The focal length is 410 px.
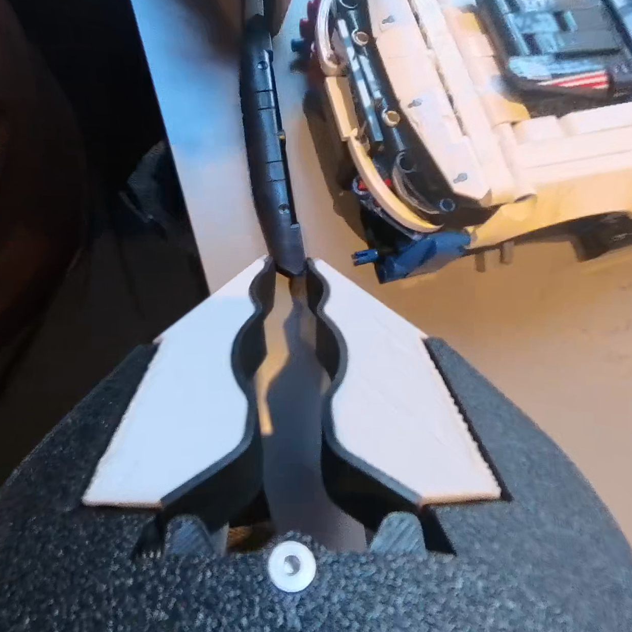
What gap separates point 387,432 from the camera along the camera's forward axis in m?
0.076

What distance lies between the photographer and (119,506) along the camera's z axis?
62mm

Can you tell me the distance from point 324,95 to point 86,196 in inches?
6.90

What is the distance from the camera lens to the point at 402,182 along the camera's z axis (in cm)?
13.1

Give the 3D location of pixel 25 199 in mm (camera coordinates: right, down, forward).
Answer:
(-143, -58, 192)

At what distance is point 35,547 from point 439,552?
5.8cm

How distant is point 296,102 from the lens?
17.2cm

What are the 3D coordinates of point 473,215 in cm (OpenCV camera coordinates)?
(5.0, -3.3, 13.5)

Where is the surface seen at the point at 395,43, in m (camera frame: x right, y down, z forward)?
(0.025, -0.088, 0.130)

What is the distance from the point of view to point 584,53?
13.3 cm

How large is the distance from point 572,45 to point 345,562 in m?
0.162

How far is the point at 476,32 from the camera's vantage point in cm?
13.4

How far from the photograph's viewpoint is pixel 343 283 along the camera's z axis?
119 mm

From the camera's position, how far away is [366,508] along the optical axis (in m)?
0.073

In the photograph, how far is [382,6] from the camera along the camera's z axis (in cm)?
13.2
